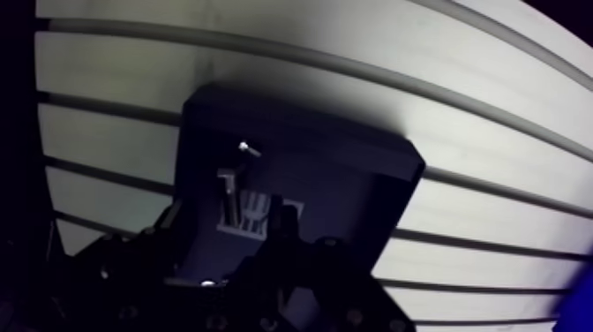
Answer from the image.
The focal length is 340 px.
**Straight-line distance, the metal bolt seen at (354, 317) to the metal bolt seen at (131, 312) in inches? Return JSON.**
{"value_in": 2.5}

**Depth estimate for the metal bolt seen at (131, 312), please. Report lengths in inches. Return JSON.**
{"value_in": 3.1}

